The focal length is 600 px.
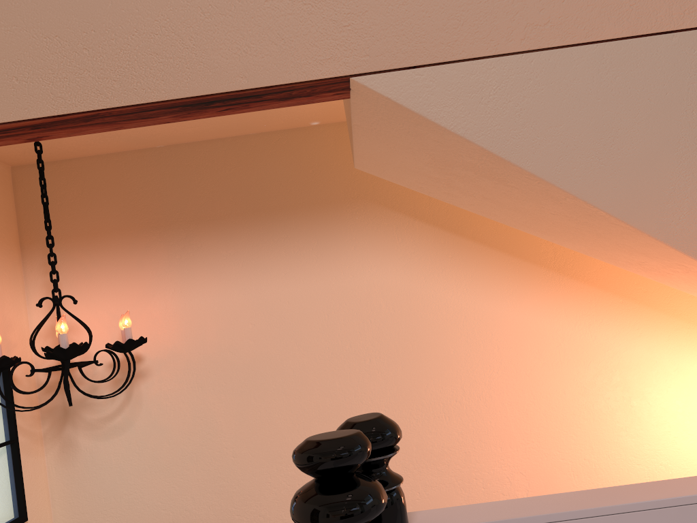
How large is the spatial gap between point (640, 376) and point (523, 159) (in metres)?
1.56

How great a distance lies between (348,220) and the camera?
2.64 metres

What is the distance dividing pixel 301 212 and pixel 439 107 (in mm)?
1351

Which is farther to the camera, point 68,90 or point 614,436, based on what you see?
point 614,436

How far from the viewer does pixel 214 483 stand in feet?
8.55

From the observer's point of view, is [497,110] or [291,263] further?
[291,263]

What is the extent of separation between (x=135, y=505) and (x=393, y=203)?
1726 millimetres

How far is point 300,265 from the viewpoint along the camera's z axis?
2635mm

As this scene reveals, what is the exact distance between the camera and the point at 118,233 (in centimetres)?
266

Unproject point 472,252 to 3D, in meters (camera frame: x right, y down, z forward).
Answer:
(0.54, -0.14, 2.62)

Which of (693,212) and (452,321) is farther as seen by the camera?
(452,321)

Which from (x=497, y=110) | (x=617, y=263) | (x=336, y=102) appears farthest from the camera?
(x=336, y=102)

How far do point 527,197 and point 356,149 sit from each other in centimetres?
54

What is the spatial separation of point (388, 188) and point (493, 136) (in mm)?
1255

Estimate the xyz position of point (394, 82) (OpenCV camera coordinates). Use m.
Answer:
(0.10, -0.45, 1.33)

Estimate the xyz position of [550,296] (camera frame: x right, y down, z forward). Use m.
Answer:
(0.87, 0.05, 2.60)

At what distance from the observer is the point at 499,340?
259 centimetres

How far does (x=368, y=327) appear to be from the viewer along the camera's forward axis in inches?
103

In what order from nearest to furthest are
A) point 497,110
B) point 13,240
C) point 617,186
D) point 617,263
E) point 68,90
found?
point 68,90
point 497,110
point 617,186
point 617,263
point 13,240

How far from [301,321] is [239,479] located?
2.41 feet

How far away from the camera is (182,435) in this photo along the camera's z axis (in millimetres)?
2613

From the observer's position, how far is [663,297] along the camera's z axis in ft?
8.48

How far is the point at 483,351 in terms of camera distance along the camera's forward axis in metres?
2.59
